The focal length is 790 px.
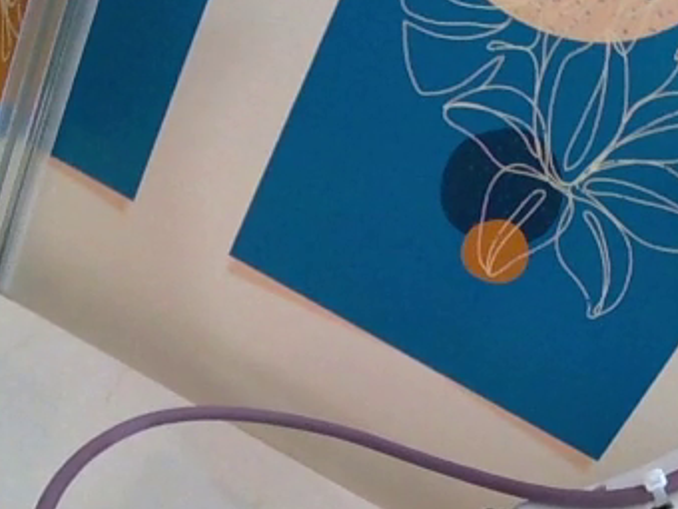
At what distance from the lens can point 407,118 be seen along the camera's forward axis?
71.6cm

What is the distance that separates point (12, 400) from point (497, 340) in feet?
1.41

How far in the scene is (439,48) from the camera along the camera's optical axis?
27.38 inches

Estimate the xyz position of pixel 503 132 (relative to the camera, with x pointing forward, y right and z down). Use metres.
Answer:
(0.696, 0.146, -0.107)

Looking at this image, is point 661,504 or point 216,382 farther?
point 216,382

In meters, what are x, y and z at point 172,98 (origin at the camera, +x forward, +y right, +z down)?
(0.774, -0.156, -0.146)

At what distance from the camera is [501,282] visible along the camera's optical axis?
723 millimetres

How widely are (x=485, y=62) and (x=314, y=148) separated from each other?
175 millimetres

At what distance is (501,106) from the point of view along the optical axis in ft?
2.27

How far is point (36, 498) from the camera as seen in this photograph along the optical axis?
1.899 feet

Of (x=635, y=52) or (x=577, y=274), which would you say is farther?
(x=577, y=274)

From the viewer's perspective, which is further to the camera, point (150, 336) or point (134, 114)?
point (150, 336)

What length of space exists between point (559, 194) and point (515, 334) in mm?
137

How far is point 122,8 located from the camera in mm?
767

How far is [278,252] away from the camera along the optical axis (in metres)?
0.78

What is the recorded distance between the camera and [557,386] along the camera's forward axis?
2.393 ft

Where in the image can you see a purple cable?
[264, 418]

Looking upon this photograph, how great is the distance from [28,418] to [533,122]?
0.49 metres
